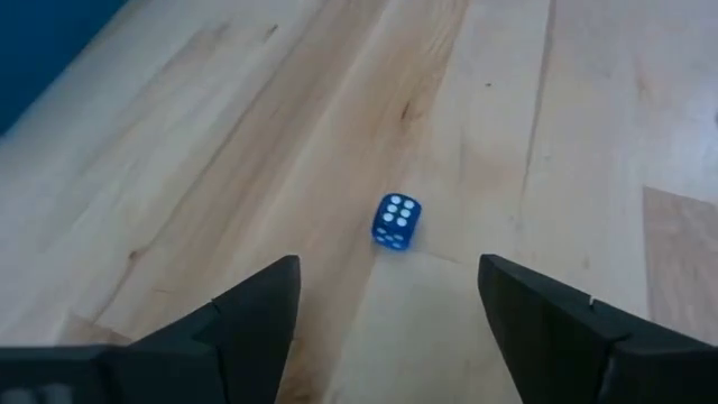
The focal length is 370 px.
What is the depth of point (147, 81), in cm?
17.2
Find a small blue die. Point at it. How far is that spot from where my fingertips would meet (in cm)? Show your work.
Where the fingertips would meet: pixel (395, 269), depth ≈ 11.0 cm
Small blue die: pixel (395, 220), depth ≈ 11.8 cm
Ahead = object depth − fingertip depth = 11.8 − 11.0 = 0.8 cm
Right of the fingertips ≈ 0.1 cm
Down from the fingertips ≈ -1.4 cm
Distance = √(ahead² + right² + down²) = √(0.8² + 0.1² + (-1.4)²) = 1.6 cm
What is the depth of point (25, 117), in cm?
16.0
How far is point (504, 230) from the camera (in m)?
0.129
